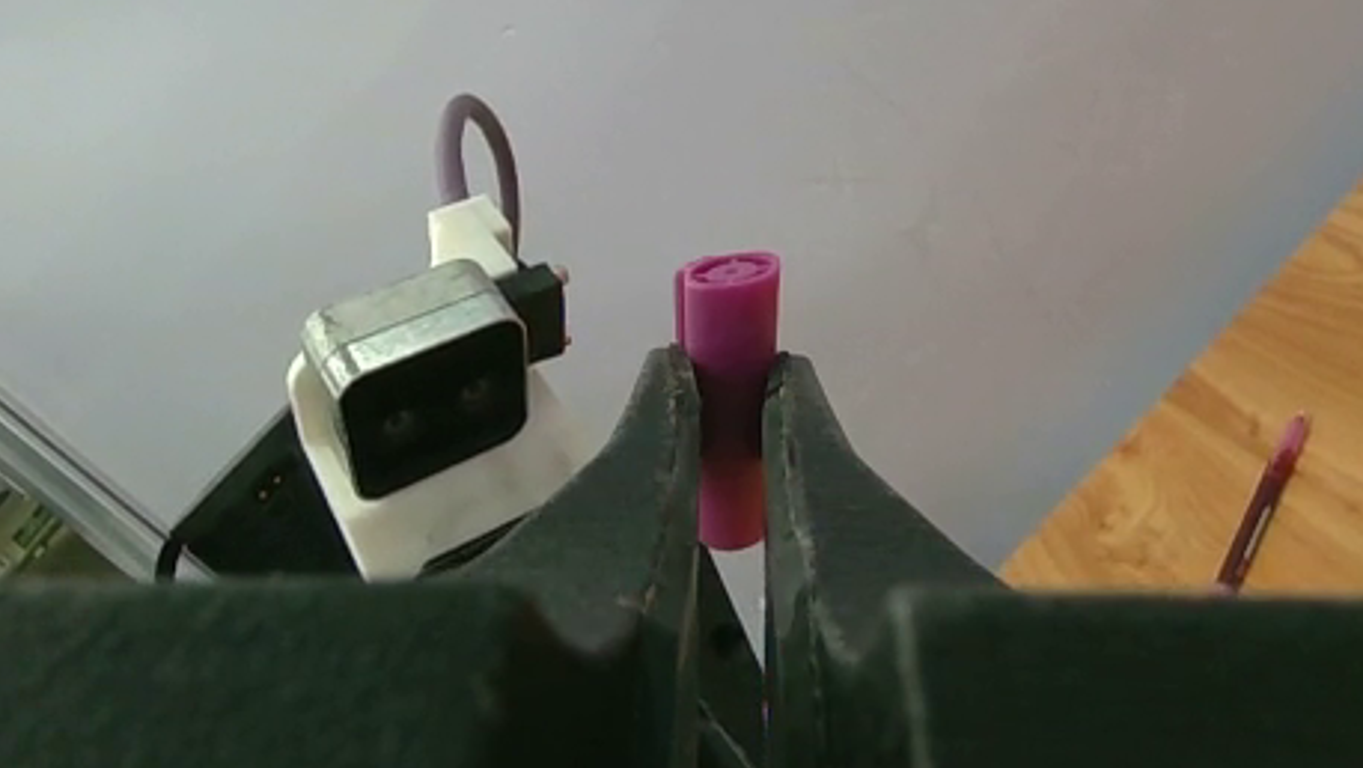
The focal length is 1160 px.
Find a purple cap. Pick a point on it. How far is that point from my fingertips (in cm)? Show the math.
Where the fingertips would meet: pixel (697, 378), depth ≈ 14.9 cm
Purple cap: pixel (727, 293), depth ≈ 13.5 cm
Forward = object depth - fingertip depth = 13.5 - 14.9 = -1.4 cm
Right of the fingertips ≈ 0.4 cm
Down from the fingertips ≈ -1.2 cm
Distance = √(forward² + right² + down²) = √((-1.4)² + 0.4² + (-1.2)²) = 1.9 cm
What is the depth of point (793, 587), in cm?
7.7
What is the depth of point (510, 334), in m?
0.247
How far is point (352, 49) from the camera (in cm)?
74.3
